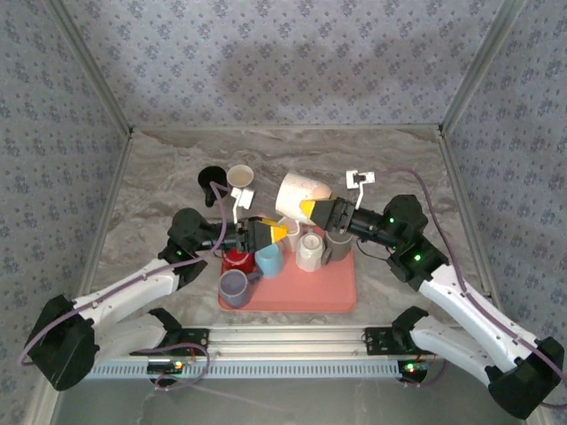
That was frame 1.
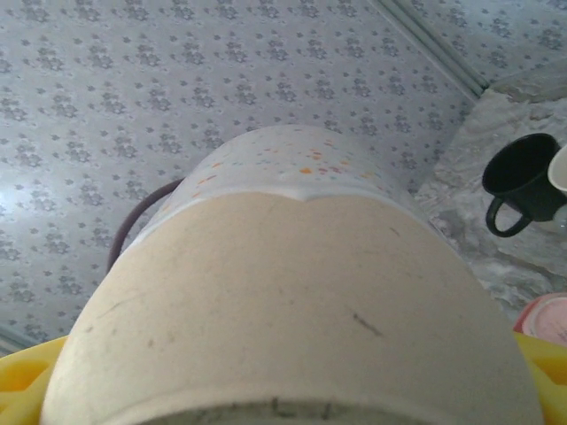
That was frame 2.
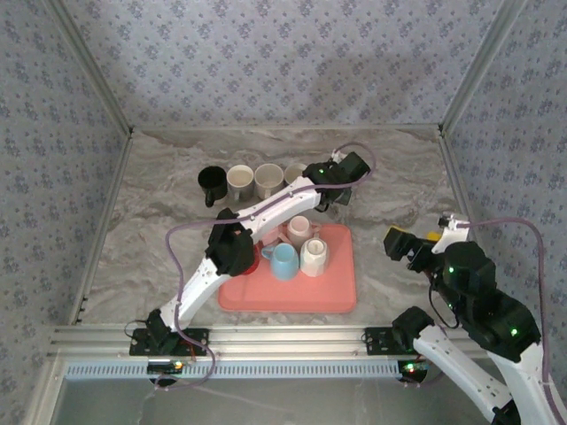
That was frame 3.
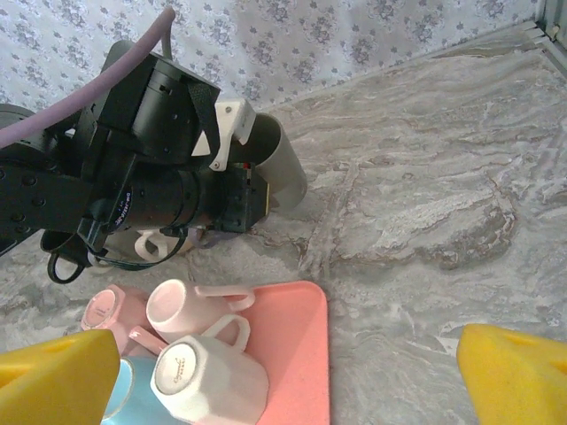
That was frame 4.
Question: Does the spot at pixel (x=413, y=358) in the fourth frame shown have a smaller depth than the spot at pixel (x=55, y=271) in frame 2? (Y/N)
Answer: Y

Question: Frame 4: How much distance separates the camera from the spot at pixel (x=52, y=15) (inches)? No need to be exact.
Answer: about 24 in

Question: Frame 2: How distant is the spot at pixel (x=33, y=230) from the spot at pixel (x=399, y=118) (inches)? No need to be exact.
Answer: about 32 in

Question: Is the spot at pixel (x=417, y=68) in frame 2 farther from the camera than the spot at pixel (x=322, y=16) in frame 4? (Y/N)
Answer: Y

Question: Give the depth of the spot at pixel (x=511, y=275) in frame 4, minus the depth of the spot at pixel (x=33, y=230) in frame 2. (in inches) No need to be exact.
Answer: -12 in

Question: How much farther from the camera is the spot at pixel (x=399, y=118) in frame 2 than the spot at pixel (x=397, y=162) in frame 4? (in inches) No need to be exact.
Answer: 12 in

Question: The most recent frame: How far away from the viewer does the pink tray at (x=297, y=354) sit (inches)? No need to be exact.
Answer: about 15 in

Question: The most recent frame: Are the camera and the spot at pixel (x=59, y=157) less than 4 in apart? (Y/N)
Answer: N

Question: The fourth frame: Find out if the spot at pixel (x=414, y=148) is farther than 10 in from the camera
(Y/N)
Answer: Y

